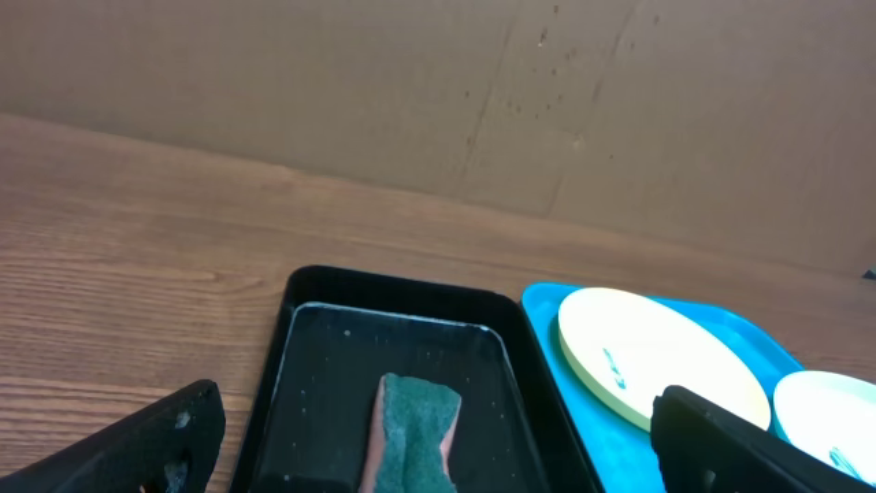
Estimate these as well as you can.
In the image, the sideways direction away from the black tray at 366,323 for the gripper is right.
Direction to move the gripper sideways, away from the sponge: right.
